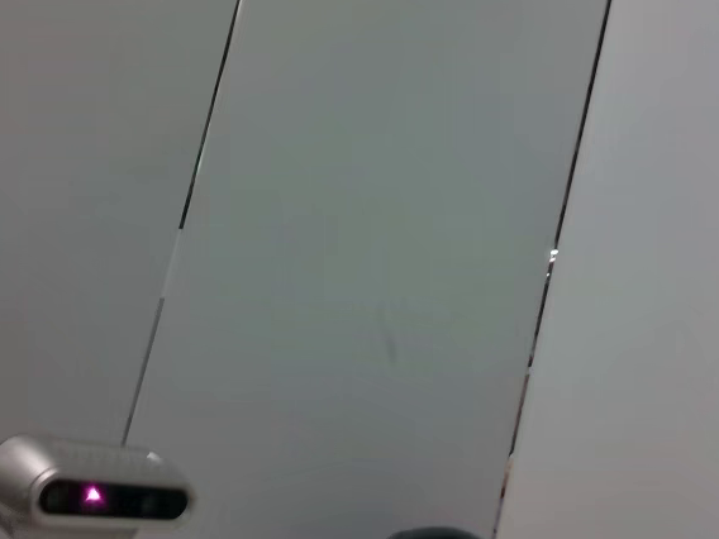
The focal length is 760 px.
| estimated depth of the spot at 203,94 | 69.5 cm |
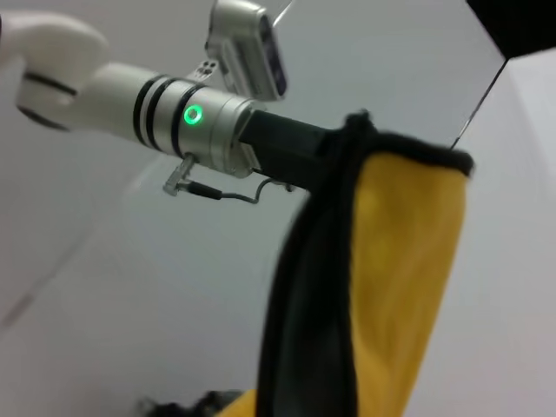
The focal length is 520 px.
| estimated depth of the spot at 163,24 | 67.0 cm |
